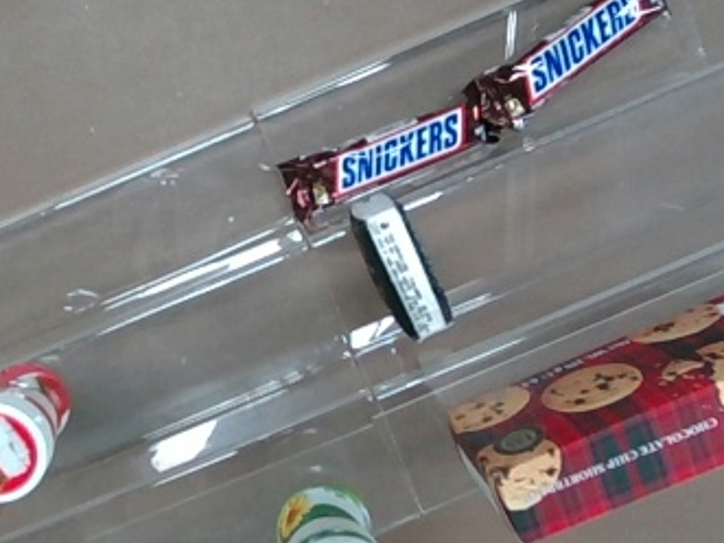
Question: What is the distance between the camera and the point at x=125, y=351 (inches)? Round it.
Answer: about 22 inches

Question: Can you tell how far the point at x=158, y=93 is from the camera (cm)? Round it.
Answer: about 55 centimetres

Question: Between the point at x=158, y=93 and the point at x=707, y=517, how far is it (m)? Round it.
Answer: about 0.48 metres

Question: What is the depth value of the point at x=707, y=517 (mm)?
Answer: about 647 millimetres

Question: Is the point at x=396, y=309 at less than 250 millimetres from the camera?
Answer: no

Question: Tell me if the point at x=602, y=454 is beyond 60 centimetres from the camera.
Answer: no

